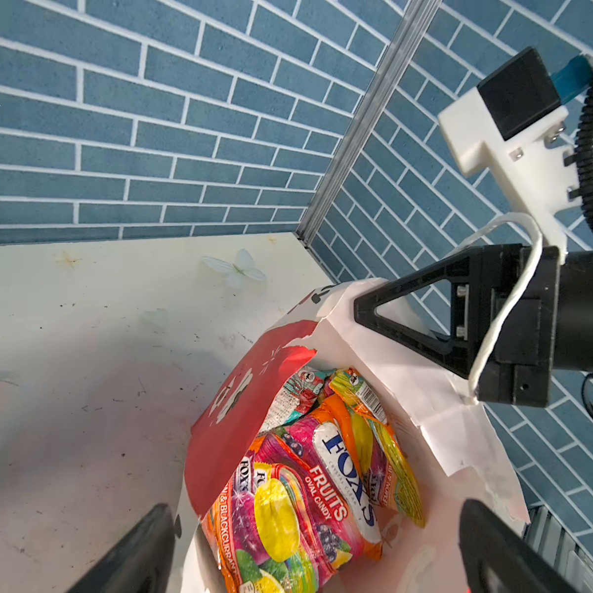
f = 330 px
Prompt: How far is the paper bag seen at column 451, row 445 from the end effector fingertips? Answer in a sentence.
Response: The gap between the jaw tips and the paper bag seen at column 451, row 445 is about 0.144 metres.

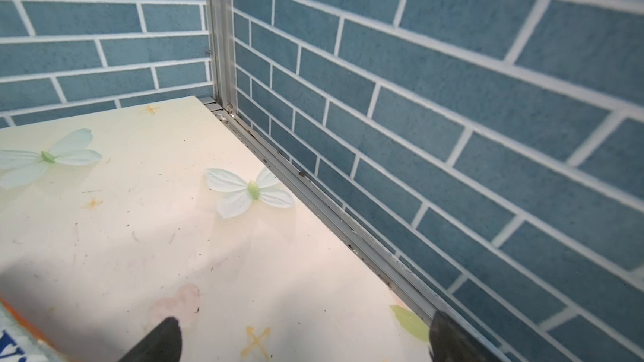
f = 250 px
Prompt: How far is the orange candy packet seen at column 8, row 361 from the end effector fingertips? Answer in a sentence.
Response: The gap between the jaw tips and the orange candy packet seen at column 8, row 361 is about 0.160 metres.

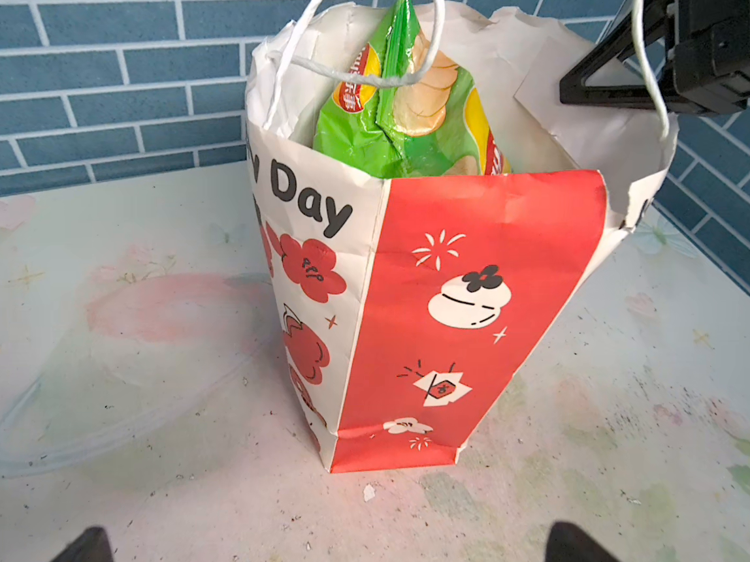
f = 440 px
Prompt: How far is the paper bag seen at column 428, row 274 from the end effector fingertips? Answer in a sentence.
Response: The gap between the jaw tips and the paper bag seen at column 428, row 274 is about 0.116 metres.

